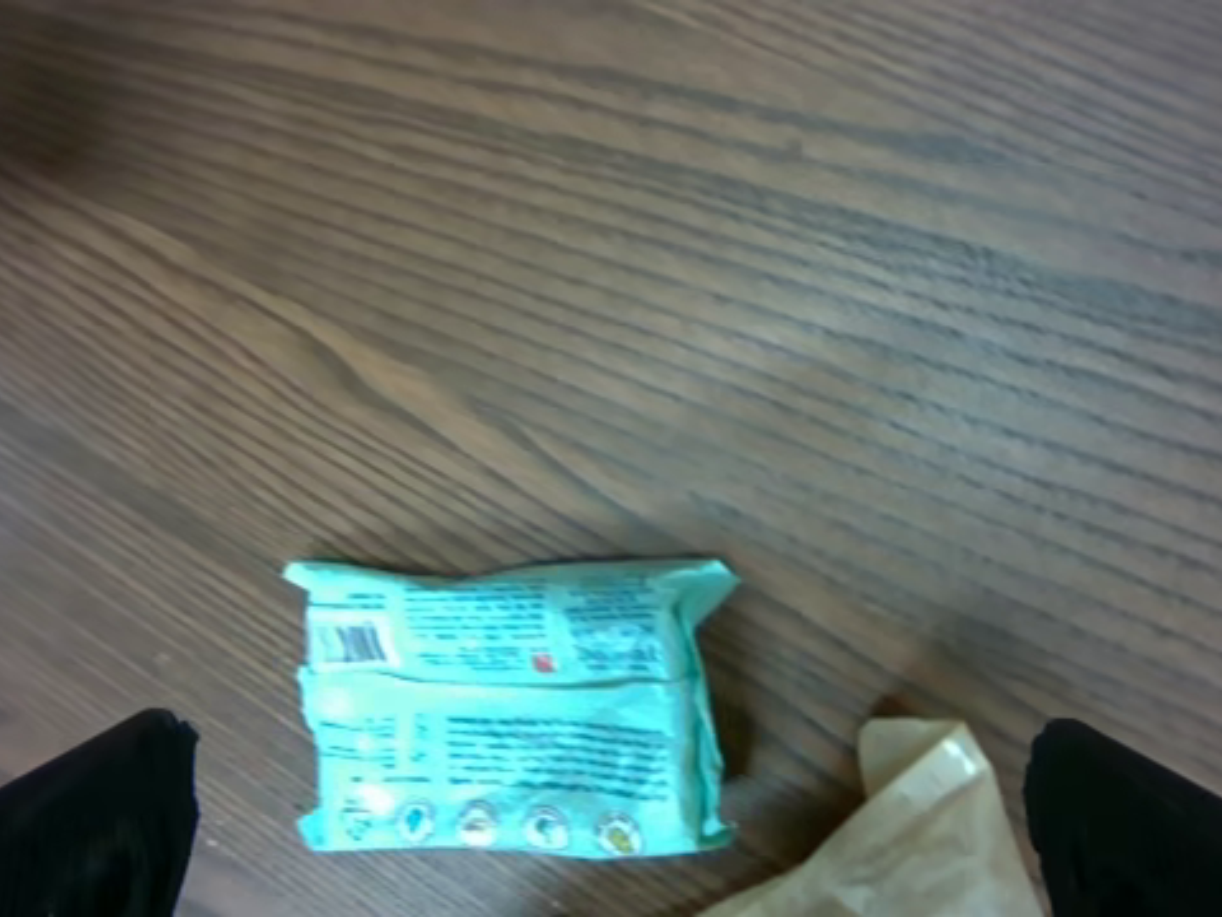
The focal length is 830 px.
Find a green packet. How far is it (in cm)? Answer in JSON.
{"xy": [505, 686], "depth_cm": 21.1}
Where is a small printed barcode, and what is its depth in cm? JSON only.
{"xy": [352, 645], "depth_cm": 22.4}
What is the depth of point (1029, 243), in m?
0.209
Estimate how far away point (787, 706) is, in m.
0.220
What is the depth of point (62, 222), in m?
0.267
